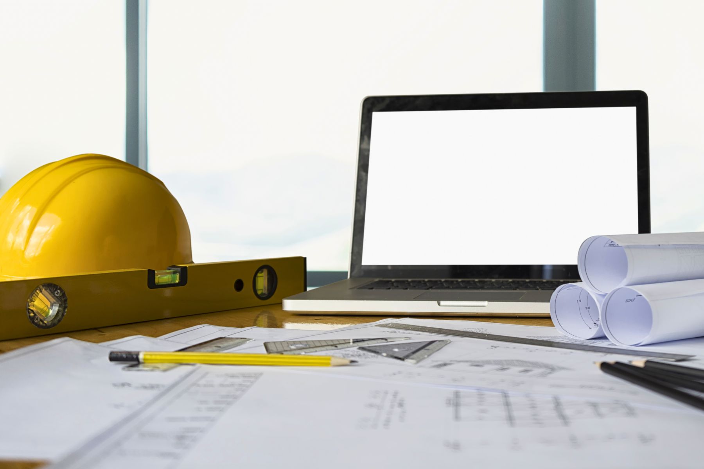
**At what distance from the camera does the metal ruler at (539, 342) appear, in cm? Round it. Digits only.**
63

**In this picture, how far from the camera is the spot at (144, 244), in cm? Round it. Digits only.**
80

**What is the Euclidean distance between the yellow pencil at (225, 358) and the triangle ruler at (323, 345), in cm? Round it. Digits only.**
10

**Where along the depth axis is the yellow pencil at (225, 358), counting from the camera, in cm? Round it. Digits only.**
55

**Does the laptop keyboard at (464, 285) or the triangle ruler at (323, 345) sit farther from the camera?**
laptop keyboard

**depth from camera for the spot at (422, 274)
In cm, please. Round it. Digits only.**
103

